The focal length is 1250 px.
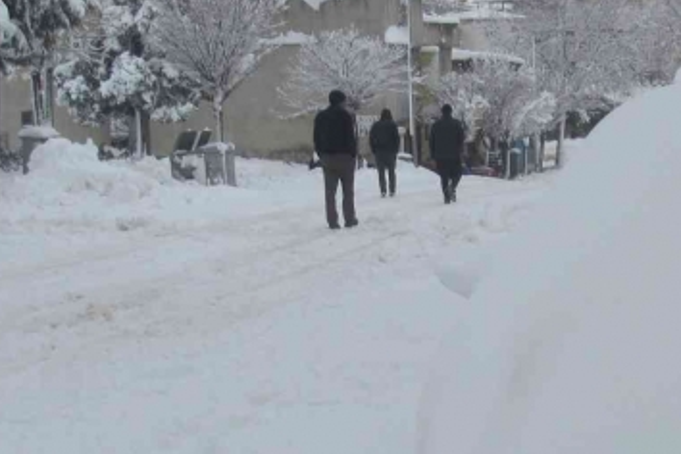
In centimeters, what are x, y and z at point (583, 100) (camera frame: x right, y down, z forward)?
(1124, -584, 5746)

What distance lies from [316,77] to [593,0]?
15153 millimetres

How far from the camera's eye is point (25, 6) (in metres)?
29.1

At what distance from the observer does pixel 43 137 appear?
26105 millimetres

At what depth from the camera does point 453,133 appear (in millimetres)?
21628

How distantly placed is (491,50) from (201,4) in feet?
60.9

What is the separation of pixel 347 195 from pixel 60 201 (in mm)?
7733

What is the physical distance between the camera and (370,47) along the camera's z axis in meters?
53.2

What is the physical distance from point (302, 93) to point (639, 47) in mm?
14581

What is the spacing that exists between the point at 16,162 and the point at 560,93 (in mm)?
27559

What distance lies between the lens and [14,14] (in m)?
29.4

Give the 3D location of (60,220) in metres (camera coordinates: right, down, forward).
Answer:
(-3.97, -0.08, 18.45)

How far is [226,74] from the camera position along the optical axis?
153 feet

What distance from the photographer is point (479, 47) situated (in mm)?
66916

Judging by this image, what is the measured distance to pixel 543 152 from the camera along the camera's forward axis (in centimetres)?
5112

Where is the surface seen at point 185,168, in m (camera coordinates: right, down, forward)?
(-3.93, -1.48, 32.82)

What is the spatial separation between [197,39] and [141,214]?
27178 millimetres

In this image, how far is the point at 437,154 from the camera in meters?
21.4
